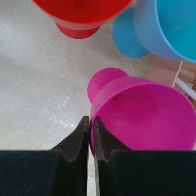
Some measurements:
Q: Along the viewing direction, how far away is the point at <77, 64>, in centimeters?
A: 28.0 cm.
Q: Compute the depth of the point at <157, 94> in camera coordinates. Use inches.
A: Roughly 6.3 in.
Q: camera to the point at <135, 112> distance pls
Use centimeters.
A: 18.3 cm.
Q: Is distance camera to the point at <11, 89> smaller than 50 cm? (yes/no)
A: Yes.
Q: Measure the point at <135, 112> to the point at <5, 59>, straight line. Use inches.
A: Approximately 8.3 in.
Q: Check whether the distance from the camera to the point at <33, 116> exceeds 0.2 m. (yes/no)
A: Yes.
